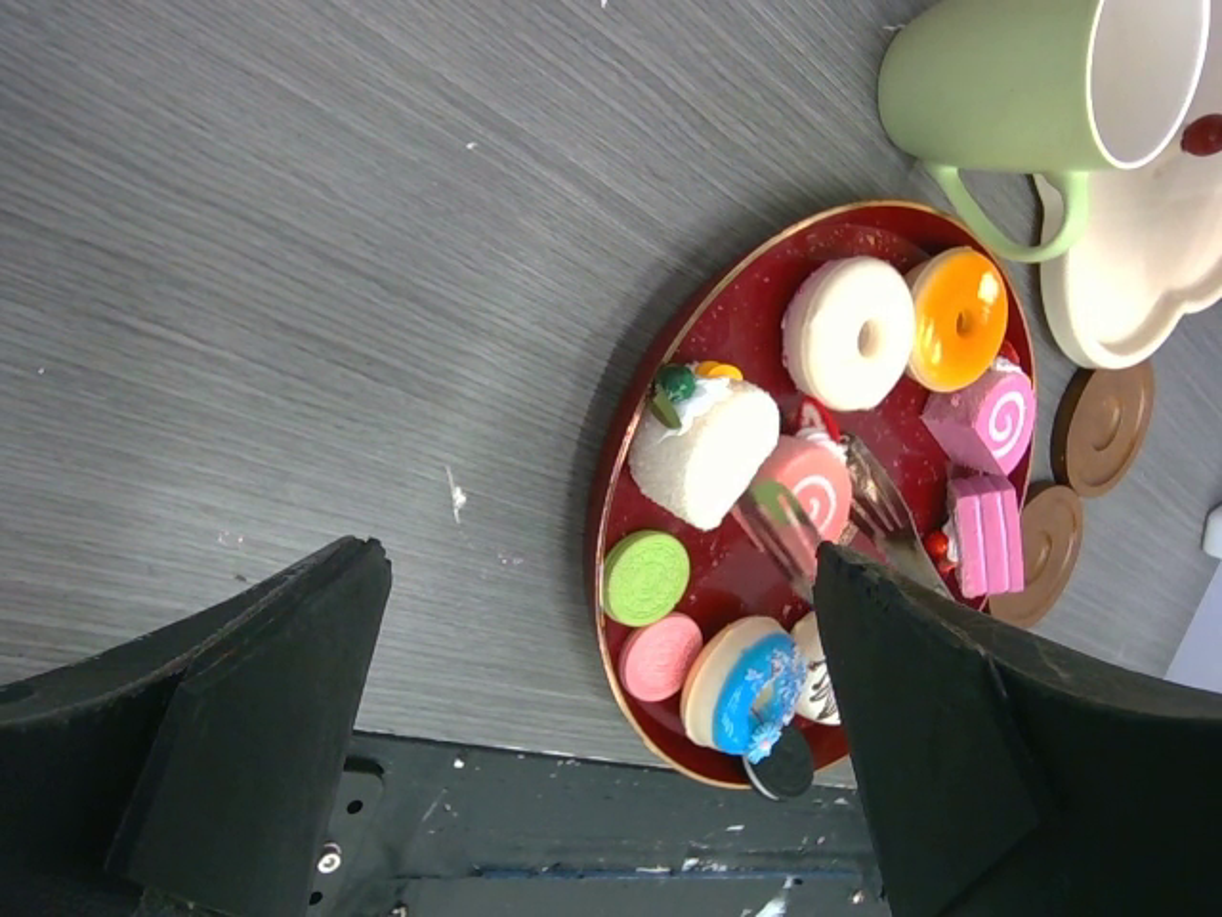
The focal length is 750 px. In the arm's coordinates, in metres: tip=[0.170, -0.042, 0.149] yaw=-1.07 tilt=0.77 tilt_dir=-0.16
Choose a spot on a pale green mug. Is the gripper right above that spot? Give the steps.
Pale green mug: at (1058, 90)
Going straight down, the gripper lands at: (396, 414)
Error right in the image ≈ 0.222 m
Error up in the image ≈ 0.111 m
Image right, in the arm's axes = (cos(yaw), sin(yaw)) = (cos(-1.07), sin(-1.07)) = (0.480, -0.877)
Image up, in the arm's axes = (-sin(yaw), cos(yaw)) = (0.877, 0.480)
Move = error right × image right + error up × image up = 0.222 × (0.480, -0.877) + 0.111 × (0.877, 0.480) = (0.204, -0.141) m
New position = tip + move = (0.170, -0.042) + (0.204, -0.141) = (0.374, -0.183) m
Length of the move = √(0.204² + (-0.141)²) = 0.248 m
Lined up (within 0.02 m)? 0.248 ≥ 0.02, so no
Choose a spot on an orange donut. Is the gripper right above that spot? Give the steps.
Orange donut: at (961, 300)
Going straight down, the gripper lands at: (396, 414)
Error right in the image ≈ 0.264 m
Error up in the image ≈ 0.031 m
Image right, in the arm's axes = (cos(yaw), sin(yaw)) = (cos(-1.07), sin(-1.07)) = (0.480, -0.877)
Image up, in the arm's axes = (-sin(yaw), cos(yaw)) = (0.877, 0.480)
Move = error right × image right + error up × image up = 0.264 × (0.480, -0.877) + 0.031 × (0.877, 0.480) = (0.154, -0.217) m
New position = tip + move = (0.170, -0.042) + (0.154, -0.217) = (0.324, -0.259) m
Length of the move = √(0.154² + (-0.217)²) = 0.266 m
Lined up (within 0.02 m)? 0.266 ≥ 0.02, so no
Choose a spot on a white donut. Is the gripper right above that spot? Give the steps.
White donut: at (850, 319)
Going straight down, the gripper lands at: (396, 414)
Error right in the image ≈ 0.188 m
Error up in the image ≈ 0.026 m
Image right, in the arm's axes = (cos(yaw), sin(yaw)) = (cos(-1.07), sin(-1.07)) = (0.480, -0.877)
Image up, in the arm's axes = (-sin(yaw), cos(yaw)) = (0.877, 0.480)
Move = error right × image right + error up × image up = 0.188 × (0.480, -0.877) + 0.026 × (0.877, 0.480) = (0.113, -0.152) m
New position = tip + move = (0.170, -0.042) + (0.113, -0.152) = (0.283, -0.194) m
Length of the move = √(0.113² + (-0.152)²) = 0.189 m
Lined up (within 0.02 m)? 0.189 ≥ 0.02, so no
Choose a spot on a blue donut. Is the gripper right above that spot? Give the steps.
Blue donut: at (749, 725)
Going straight down, the gripper lands at: (396, 414)
Error right in the image ≈ 0.140 m
Error up in the image ≈ -0.158 m
Image right, in the arm's axes = (cos(yaw), sin(yaw)) = (cos(-1.07), sin(-1.07)) = (0.480, -0.877)
Image up, in the arm's axes = (-sin(yaw), cos(yaw)) = (0.877, 0.480)
Move = error right × image right + error up × image up = 0.140 × (0.480, -0.877) + (-0.158) × (0.877, 0.480) = (-0.071, -0.199) m
New position = tip + move = (0.170, -0.042) + (-0.071, -0.199) = (0.099, -0.241) m
Length of the move = √((-0.071)² + (-0.199)²) = 0.211 m
Lined up (within 0.02 m)? 0.211 ≥ 0.02, so no
